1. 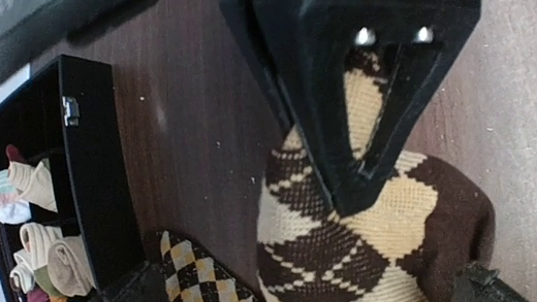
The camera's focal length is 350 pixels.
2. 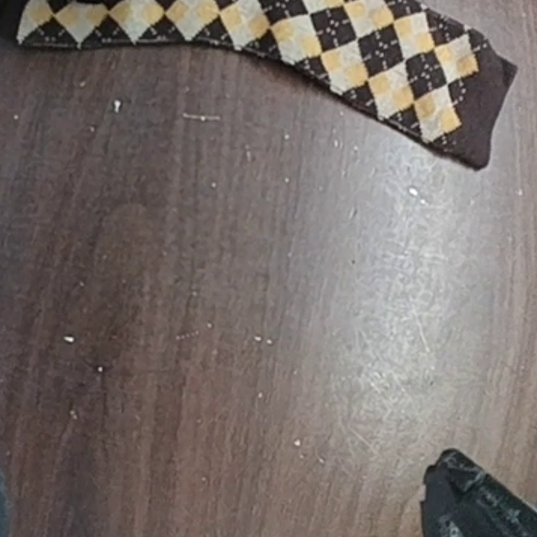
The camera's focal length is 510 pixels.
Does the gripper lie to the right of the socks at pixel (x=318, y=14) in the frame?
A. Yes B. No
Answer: B
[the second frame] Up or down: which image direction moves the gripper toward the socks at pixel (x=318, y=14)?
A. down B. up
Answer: B
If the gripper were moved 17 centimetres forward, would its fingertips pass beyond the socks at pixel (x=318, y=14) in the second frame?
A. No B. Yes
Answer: A
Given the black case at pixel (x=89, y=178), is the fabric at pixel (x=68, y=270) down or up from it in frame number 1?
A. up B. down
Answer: B
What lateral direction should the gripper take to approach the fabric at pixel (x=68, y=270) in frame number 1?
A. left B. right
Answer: A
